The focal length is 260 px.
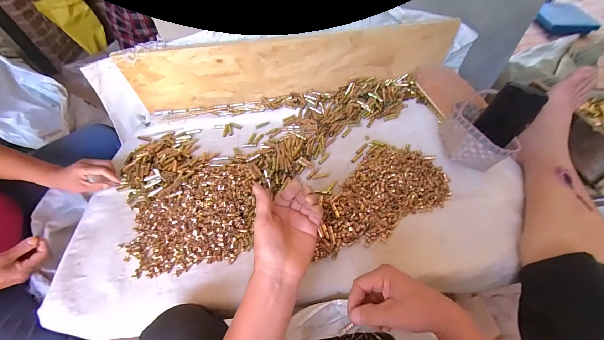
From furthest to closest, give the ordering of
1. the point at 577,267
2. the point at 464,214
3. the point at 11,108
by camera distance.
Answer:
1. the point at 11,108
2. the point at 464,214
3. the point at 577,267

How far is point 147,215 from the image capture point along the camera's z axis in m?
0.57

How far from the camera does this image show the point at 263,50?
2.199 feet

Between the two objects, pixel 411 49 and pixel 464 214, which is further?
pixel 411 49

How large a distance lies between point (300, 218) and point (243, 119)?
0.47m

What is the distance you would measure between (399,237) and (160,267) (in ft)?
1.53

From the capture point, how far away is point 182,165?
0.64 m

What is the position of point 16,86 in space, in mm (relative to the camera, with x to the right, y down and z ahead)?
(-1096, -321, 982)

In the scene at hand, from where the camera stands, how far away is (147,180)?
617mm

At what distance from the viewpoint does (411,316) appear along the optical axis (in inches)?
12.73

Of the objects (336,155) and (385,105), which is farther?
(385,105)

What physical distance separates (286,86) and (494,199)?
589 millimetres

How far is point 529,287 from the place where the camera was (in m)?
0.41

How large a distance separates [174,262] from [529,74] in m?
1.49

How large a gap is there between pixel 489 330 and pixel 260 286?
0.88 meters

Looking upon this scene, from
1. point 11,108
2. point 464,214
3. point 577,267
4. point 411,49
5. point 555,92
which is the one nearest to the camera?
point 577,267

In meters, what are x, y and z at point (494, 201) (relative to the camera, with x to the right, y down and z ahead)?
(0.380, 0.063, 0.503)

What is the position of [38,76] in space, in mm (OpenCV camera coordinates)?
(-920, -328, 895)

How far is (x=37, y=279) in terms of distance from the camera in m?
0.56

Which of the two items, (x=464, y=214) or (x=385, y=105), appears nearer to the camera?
(x=464, y=214)

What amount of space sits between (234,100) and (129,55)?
0.913 feet

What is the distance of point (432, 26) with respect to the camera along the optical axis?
0.67 meters

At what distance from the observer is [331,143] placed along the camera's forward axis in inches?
26.52
